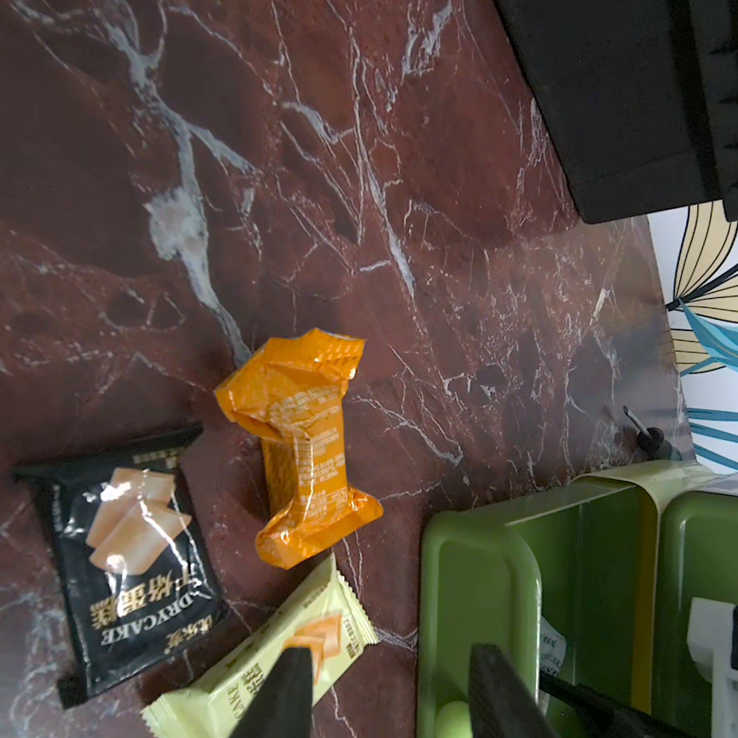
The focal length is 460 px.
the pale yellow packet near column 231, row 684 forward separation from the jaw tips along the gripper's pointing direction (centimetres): 4.5
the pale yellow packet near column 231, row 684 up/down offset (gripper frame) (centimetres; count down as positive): 7.5
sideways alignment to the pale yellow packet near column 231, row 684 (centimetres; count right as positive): -5.8
